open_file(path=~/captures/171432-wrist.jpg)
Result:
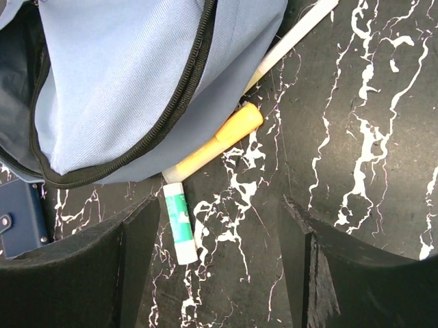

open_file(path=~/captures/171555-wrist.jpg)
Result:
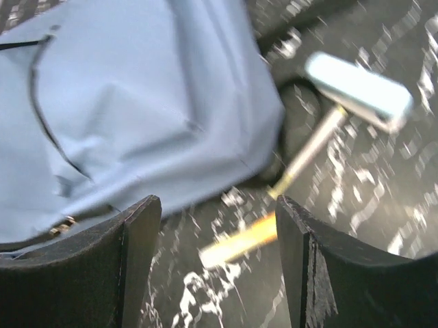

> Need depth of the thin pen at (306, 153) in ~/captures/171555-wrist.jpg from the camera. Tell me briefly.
323 mm.
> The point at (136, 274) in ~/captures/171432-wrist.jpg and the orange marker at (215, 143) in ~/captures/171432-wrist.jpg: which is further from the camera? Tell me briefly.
The orange marker at (215, 143) in ~/captures/171432-wrist.jpg lies farther out.
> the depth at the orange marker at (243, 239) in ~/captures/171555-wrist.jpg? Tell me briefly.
Maybe 329 mm.
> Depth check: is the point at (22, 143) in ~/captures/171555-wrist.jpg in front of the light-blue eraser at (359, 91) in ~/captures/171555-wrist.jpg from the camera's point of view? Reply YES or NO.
NO
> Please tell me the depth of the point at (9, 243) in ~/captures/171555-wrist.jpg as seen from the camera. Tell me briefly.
336 mm.
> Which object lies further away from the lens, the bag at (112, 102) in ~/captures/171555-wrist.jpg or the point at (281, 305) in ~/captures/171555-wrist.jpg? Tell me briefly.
The point at (281, 305) in ~/captures/171555-wrist.jpg is further.
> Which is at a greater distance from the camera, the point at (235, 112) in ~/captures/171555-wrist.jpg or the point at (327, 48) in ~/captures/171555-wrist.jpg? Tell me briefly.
I think the point at (327, 48) in ~/captures/171555-wrist.jpg.
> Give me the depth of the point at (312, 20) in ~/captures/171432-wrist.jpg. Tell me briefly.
Approximately 259 mm.
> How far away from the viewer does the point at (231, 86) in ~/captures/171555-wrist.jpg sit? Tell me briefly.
Approximately 256 mm.
